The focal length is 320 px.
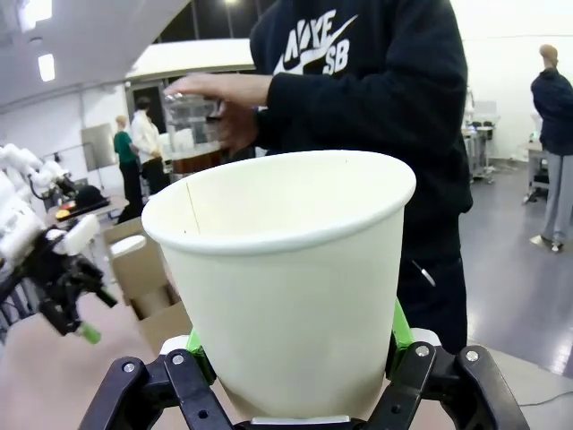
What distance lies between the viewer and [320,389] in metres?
0.087

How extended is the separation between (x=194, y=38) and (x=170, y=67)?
2.559 feet

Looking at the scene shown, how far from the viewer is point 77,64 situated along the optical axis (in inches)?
142.43

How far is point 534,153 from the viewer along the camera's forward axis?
3.021 metres

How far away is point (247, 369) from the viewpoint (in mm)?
85

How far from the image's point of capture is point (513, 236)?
8.324ft

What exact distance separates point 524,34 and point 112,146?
8106 mm

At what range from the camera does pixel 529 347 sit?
1303 millimetres

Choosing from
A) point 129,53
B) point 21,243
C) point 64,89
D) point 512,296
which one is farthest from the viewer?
point 64,89

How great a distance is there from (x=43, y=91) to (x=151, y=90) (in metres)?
2.209

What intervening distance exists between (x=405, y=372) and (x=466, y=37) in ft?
23.003

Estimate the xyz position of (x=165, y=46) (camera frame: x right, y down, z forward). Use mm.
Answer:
(-2378, -3454, 5463)

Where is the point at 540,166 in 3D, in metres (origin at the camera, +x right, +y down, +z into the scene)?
(3.556, -0.785, 3.539)

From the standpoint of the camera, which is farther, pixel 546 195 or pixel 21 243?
pixel 546 195

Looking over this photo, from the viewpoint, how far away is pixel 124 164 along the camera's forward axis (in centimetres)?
429.9

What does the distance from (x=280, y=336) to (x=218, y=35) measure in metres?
7.221

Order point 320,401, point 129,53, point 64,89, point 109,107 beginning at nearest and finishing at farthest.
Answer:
1. point 320,401
2. point 129,53
3. point 64,89
4. point 109,107

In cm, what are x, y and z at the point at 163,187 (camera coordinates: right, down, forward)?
(-165.2, -46.4, 417.1)

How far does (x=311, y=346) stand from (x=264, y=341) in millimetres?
12

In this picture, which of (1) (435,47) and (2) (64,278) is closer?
(1) (435,47)

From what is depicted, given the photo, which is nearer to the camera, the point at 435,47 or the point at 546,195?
the point at 435,47

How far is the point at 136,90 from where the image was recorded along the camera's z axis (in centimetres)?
557.2

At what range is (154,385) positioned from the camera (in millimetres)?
89
